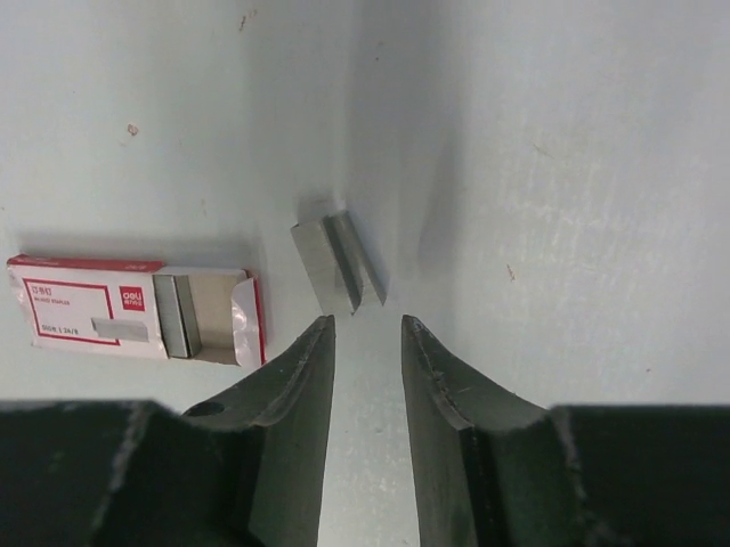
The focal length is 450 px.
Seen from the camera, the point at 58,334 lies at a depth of 0.183 meters.
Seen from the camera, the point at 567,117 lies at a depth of 0.129 meters.
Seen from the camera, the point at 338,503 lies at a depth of 0.203 meters.
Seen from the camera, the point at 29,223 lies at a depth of 0.178 meters.
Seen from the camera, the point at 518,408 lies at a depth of 0.074 meters.
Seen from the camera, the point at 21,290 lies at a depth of 0.180 meters.
